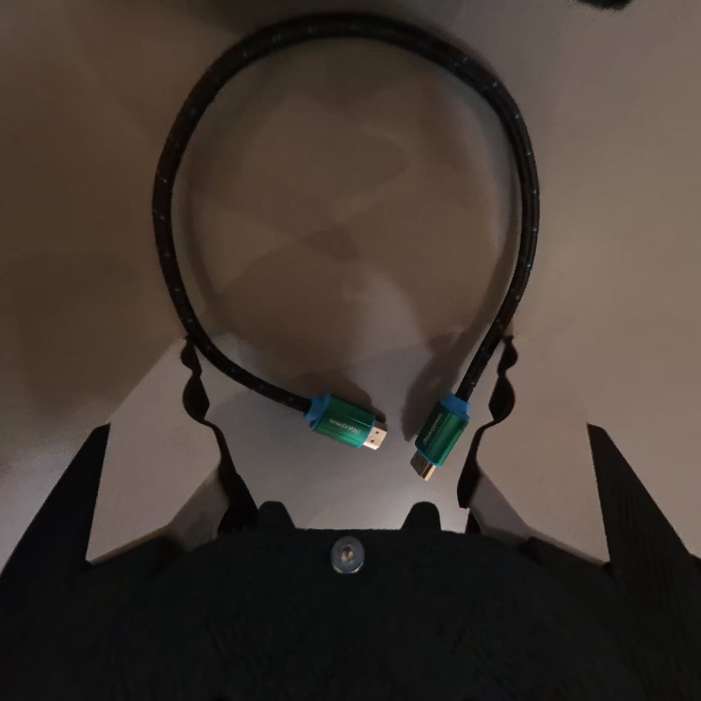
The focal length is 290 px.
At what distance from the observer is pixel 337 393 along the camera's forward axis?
15.0 cm

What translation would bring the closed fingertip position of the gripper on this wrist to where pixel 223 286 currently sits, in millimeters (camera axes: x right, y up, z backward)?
(-59, 17, 16)

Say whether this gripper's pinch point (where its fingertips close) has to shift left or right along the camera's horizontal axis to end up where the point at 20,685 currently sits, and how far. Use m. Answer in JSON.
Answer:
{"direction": "left", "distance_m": 0.045}

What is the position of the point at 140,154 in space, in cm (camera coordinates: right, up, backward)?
(-8.8, 8.2, -12.3)

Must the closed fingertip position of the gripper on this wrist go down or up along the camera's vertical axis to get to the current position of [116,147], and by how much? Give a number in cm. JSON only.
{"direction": "up", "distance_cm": 7.1}

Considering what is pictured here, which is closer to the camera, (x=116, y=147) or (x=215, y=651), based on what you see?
(x=215, y=651)

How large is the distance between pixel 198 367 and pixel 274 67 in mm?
122

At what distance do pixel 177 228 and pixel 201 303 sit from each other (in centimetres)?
3.4

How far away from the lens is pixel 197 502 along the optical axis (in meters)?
0.063

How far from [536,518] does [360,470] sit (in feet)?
0.366

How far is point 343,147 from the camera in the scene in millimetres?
123

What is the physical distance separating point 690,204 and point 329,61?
16.3 cm

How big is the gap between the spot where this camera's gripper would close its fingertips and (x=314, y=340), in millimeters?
22

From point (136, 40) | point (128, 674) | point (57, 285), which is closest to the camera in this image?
point (128, 674)

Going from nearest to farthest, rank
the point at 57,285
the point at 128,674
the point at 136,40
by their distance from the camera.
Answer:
the point at 128,674 → the point at 136,40 → the point at 57,285

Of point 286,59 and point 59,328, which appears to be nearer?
point 286,59

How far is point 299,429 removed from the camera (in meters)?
0.155

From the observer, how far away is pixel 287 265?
135 millimetres

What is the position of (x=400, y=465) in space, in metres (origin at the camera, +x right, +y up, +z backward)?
(0.027, -0.063, -0.160)

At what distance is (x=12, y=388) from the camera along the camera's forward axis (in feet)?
0.490

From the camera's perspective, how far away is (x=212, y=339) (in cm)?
14.3

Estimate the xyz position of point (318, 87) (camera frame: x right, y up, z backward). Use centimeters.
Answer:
(-1.3, 10.5, -11.7)

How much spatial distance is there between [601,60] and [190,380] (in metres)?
0.195

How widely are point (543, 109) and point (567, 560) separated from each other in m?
0.155

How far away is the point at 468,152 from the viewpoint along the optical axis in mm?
123

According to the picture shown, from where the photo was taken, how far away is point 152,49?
0.375 feet
